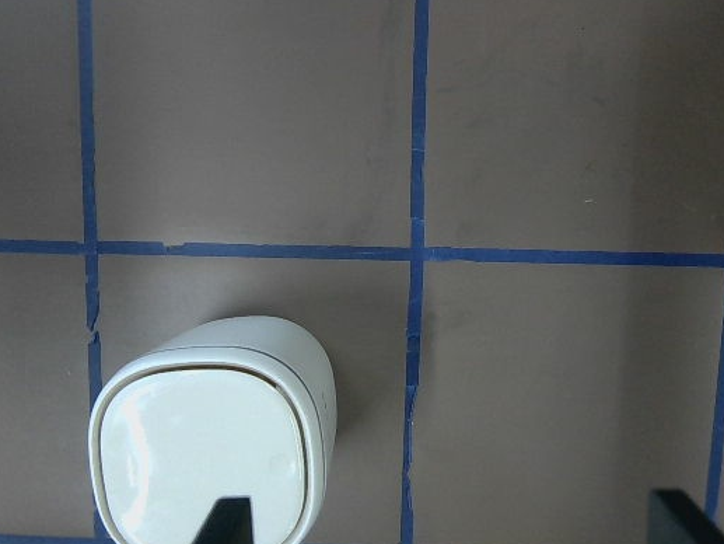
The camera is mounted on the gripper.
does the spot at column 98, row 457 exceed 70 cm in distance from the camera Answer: nope
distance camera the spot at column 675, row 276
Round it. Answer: 47 cm
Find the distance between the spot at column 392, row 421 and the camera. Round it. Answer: 50 cm
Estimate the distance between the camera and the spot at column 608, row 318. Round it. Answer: 47 cm
